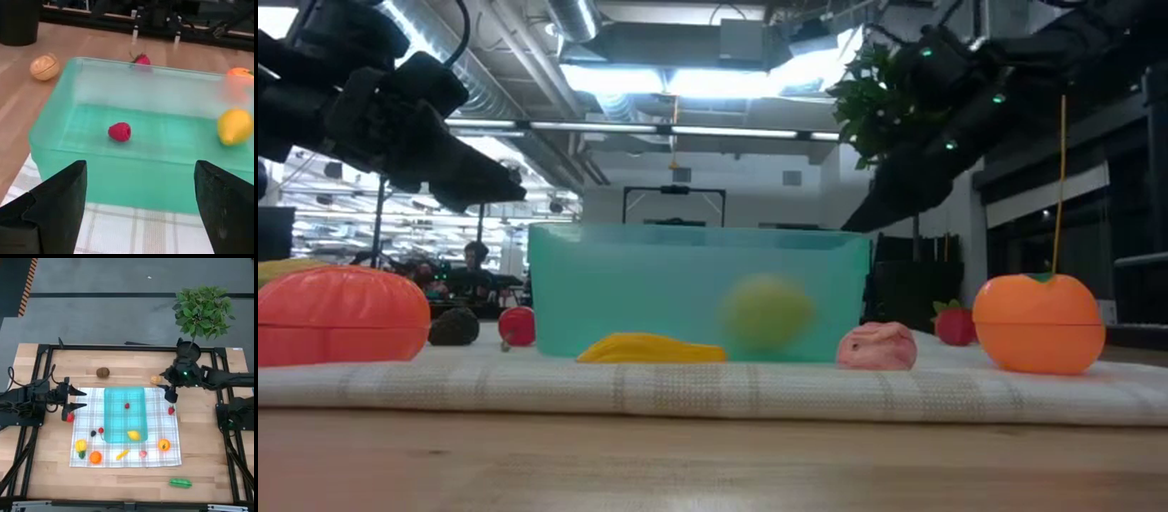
Query: Depth-wise, the point at (2, 8) or the point at (93, 133): which comes first?
Result: In the comparison between the point at (2, 8) and the point at (93, 133), the closer to the camera is the point at (93, 133).
Query: I'm wondering how far the red berry @ (119, 130) is from the yellow lemon @ (235, 127).
Result: A straight line from the yellow lemon @ (235, 127) to the red berry @ (119, 130) would be 0.142 meters long.
Query: Say which is nearer to the lens: the yellow lemon @ (235, 127) or the point at (46, 175).
Result: Of the yellow lemon @ (235, 127) and the point at (46, 175), the shallower in depth is the point at (46, 175).
Query: As seen in the photo, which lies farther from the camera: the red berry @ (119, 130) or the point at (121, 39)?
Result: Depth comparison of the red berry @ (119, 130) and the point at (121, 39): the farther is the point at (121, 39).
Query: Say which is more distant from the camera: the point at (243, 233) or the point at (184, 143).
Result: Of the point at (243, 233) and the point at (184, 143), the more distant from the viewpoint is the point at (184, 143).
Query: What's the spatial distance between the point at (46, 175) and the point at (121, 39)?
Result: Taking depth into account, the point at (46, 175) and the point at (121, 39) are 0.501 meters apart.
Query: Please verify whether the lens is less than 0.2 meters from the point at (96, 203).
Result: No
